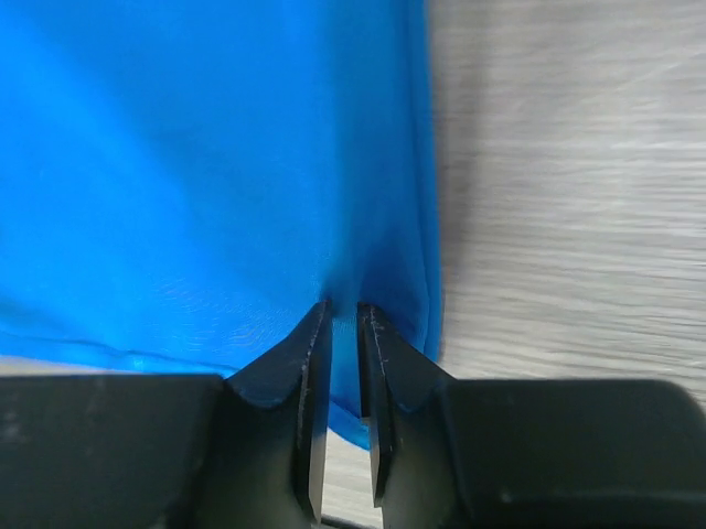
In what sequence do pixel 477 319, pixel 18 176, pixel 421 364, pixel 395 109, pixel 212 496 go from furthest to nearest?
pixel 18 176 → pixel 477 319 → pixel 395 109 → pixel 421 364 → pixel 212 496

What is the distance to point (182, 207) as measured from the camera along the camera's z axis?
148 mm

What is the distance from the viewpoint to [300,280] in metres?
0.150

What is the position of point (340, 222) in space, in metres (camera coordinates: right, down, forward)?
(-0.004, -0.013, 0.133)

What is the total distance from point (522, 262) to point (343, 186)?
0.192 feet

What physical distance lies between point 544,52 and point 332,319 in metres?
0.100

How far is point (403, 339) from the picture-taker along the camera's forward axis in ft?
0.354

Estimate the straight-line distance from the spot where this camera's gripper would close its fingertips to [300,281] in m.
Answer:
0.020

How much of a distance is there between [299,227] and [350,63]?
52mm

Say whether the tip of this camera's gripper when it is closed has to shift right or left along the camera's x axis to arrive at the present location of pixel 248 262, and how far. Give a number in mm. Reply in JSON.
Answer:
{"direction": "left", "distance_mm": 35}

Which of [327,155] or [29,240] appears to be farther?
[29,240]

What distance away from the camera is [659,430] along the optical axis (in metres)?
0.031

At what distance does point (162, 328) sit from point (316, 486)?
0.378 feet

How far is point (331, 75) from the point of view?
0.113 metres

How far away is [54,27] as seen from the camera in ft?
0.423

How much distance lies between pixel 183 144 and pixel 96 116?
0.032m

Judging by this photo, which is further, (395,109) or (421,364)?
(395,109)

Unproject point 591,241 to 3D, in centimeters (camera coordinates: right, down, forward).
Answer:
(6.7, -0.6, 12.2)

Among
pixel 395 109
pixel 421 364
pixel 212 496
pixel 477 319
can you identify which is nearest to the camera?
pixel 212 496

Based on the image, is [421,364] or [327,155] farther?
[327,155]

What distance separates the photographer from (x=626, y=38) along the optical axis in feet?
0.320

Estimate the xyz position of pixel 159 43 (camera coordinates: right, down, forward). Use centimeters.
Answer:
(-5.6, -6.3, 12.2)

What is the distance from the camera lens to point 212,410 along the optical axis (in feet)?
0.127

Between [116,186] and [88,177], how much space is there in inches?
0.47

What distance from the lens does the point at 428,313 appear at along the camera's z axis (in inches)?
5.67

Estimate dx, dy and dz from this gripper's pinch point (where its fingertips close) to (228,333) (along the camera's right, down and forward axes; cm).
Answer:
(-4.8, 1.0, 2.6)

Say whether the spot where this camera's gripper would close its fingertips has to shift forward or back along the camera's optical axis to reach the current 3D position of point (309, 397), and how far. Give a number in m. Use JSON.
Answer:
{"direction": "back", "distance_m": 0.063}
